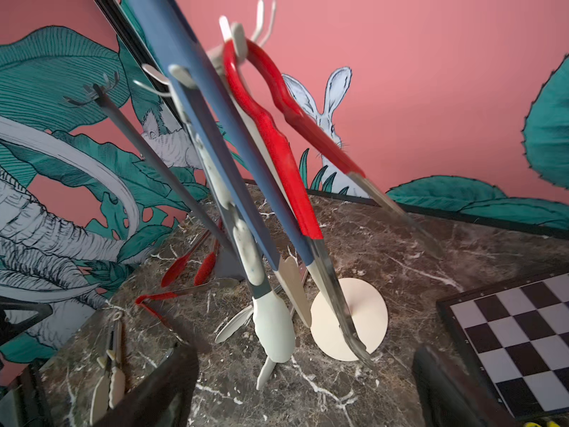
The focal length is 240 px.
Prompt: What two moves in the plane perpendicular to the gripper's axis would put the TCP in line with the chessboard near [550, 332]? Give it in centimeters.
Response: Go 31.5 cm to the right and 16.8 cm down.

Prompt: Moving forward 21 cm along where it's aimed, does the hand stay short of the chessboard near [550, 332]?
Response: no

